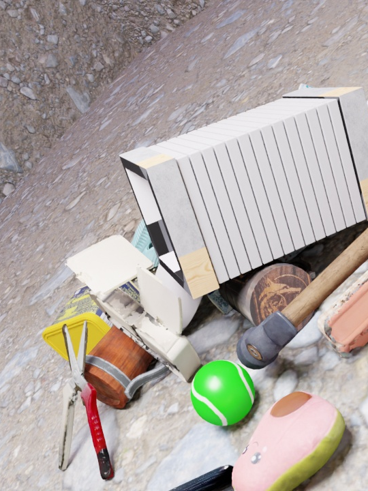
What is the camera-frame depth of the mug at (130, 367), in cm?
81.3
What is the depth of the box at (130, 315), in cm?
71.6
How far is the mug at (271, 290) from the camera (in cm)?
72.2
